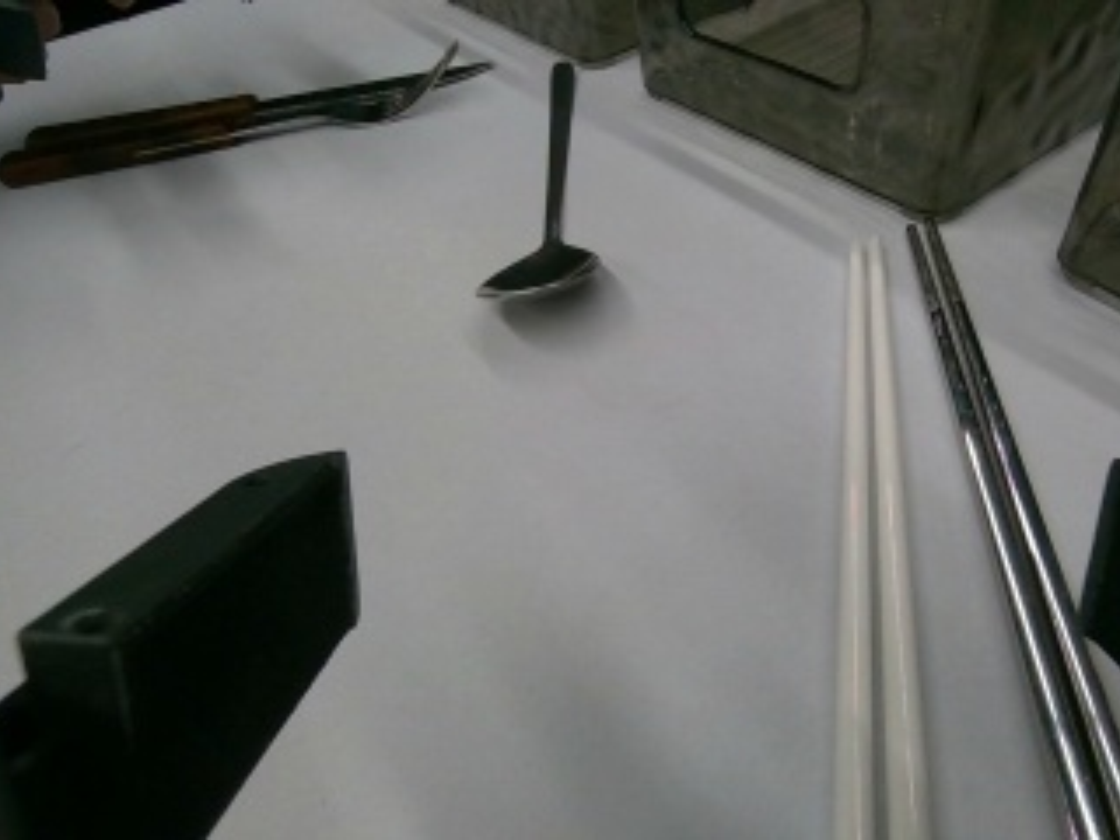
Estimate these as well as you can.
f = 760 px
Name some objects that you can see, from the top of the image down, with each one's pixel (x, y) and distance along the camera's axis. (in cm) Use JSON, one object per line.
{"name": "knife with wooden handle", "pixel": [239, 110], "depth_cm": 33.1}
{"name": "metal spoon", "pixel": [554, 267], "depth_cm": 22.2}
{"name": "white chopstick", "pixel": [880, 782], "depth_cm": 12.9}

